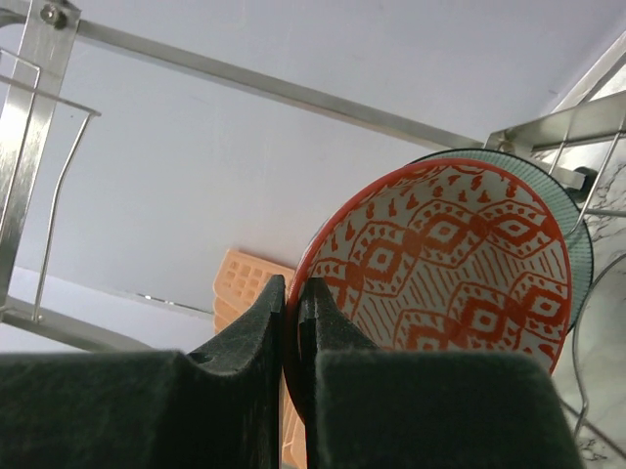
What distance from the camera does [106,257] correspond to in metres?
0.80

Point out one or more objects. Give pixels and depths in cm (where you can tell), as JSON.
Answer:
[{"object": "red patterned bowl", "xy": [450, 264], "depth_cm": 17.2}, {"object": "pale teal bowl", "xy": [579, 256]}]

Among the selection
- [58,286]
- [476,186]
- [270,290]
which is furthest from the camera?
[58,286]

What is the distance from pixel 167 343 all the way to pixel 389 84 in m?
0.79

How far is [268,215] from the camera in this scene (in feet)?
1.86

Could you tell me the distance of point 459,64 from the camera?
1.061 feet

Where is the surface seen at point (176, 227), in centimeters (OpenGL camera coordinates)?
(-23.4, 1.5, -64.9)

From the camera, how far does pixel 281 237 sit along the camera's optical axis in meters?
0.61

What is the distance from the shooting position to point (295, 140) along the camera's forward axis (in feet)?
1.44

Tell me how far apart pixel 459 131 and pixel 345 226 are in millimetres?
279

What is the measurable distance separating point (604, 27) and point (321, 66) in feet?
0.72

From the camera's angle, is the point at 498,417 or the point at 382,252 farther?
the point at 382,252

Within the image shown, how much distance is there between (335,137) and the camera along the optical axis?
424mm

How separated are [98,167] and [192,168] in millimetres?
155

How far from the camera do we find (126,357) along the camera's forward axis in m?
0.04

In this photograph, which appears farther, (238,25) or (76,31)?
(238,25)

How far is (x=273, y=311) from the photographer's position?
105 mm

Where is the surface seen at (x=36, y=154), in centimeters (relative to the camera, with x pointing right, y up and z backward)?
(-17.5, 5.1, -24.0)
